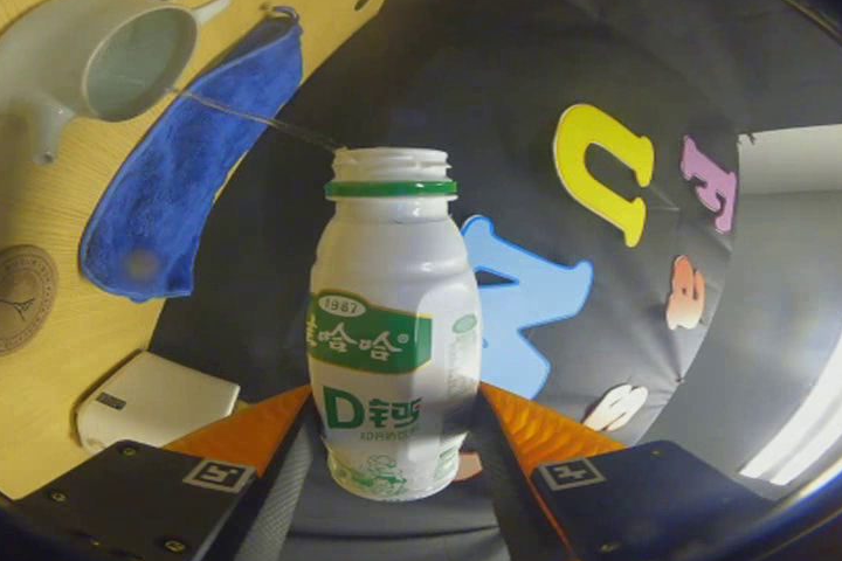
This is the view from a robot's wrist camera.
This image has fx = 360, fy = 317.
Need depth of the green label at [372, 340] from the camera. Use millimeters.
100
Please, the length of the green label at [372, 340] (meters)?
0.040
